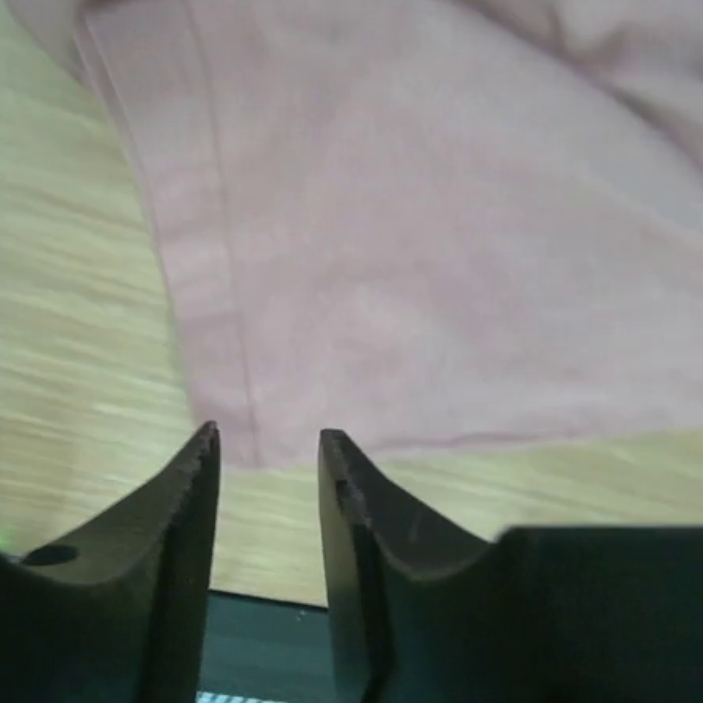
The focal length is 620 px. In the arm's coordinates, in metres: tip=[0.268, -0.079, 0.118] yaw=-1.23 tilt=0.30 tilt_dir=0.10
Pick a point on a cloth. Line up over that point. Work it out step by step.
Cloth: pixel (463, 212)
Where the gripper would land: (253, 255)
Gap right in the image ≈ 0.080 m
Gap up in the image ≈ 0.015 m
Image right, in the arm's axes = (cos(yaw), sin(yaw)) = (cos(-1.23), sin(-1.23)) = (0.334, -0.942)
Image up, in the arm's axes = (-sin(yaw), cos(yaw)) = (0.942, 0.334)
Move = gap right × image right + gap up × image up = 0.080 × (0.334, -0.942) + 0.015 × (0.942, 0.334) = (0.041, -0.070) m
Goal = tip + move = (0.268, -0.079) + (0.041, -0.070) = (0.309, -0.149) m
Length of the move = √(0.041² + (-0.070)²) = 0.081 m
Lined up before the move (within 0.02 m)? 0.081 ≥ 0.02, so no
